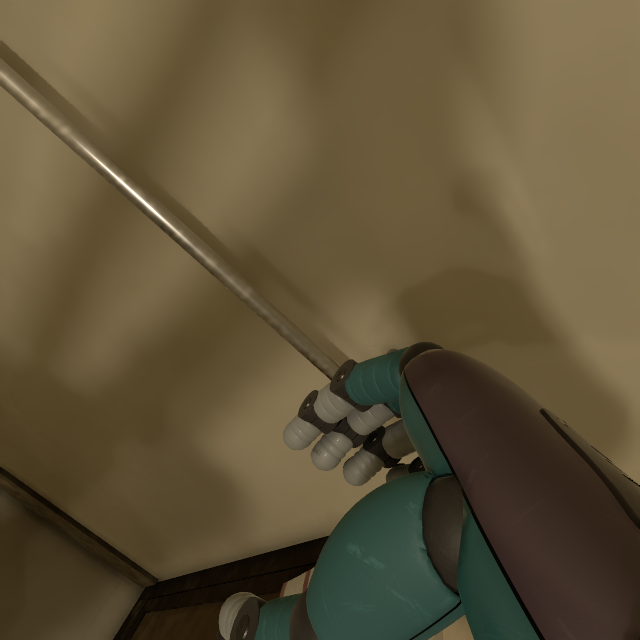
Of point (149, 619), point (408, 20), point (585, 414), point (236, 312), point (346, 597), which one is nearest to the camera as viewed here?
point (346, 597)

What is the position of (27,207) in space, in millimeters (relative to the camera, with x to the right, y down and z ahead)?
(-310, -119, 481)

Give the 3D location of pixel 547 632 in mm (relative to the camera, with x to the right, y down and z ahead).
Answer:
(32, 44, 64)

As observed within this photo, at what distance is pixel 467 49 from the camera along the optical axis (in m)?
0.27

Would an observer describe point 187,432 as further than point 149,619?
No

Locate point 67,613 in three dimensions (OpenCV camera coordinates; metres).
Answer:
(-0.583, 0.677, 1.047)

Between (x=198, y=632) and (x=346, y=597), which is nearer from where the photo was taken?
(x=346, y=597)

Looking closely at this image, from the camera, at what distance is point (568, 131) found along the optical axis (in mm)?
271

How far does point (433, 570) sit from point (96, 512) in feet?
3.56

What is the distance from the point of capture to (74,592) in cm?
107.3

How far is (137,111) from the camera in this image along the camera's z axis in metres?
0.37

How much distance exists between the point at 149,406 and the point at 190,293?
245 millimetres

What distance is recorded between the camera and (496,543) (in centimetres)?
7.6

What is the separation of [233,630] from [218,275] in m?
0.24

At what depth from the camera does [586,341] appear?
34.6cm

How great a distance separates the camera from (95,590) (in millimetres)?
1099

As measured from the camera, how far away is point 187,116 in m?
0.35

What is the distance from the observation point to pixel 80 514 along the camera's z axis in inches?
40.24

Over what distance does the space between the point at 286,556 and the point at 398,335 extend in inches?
19.50

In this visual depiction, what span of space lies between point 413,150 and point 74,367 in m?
0.56

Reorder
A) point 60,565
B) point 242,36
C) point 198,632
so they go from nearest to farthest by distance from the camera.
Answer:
point 242,36, point 198,632, point 60,565

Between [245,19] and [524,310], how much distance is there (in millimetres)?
285

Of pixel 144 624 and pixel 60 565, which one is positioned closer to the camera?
pixel 144 624
